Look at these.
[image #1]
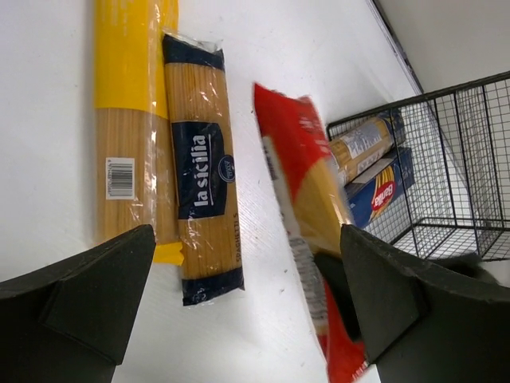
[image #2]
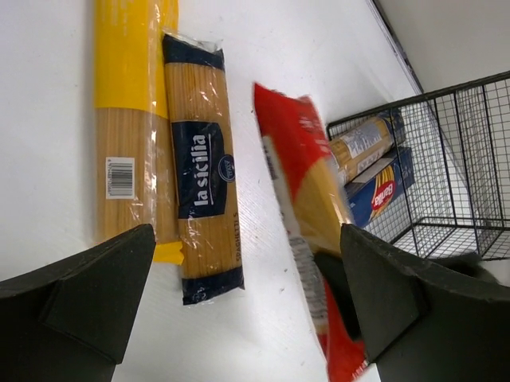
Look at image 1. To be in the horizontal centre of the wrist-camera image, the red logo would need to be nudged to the left.
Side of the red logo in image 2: right.
